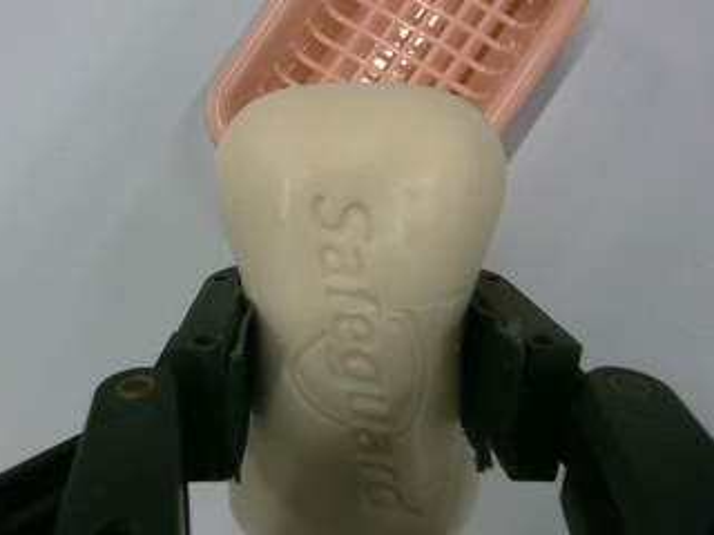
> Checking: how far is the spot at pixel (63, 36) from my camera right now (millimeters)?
The depth is 188 millimeters.
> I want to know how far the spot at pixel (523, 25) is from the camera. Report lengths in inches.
The camera is 6.6 inches from the spot at pixel (523, 25).
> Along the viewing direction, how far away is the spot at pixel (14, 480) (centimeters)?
I'd estimate 5.8 centimeters.
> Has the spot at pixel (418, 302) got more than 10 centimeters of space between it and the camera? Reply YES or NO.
NO
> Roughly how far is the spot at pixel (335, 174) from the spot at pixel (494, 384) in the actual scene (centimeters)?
About 4.2 centimeters, straight-line.
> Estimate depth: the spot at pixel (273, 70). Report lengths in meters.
Somewhere near 0.161 meters.
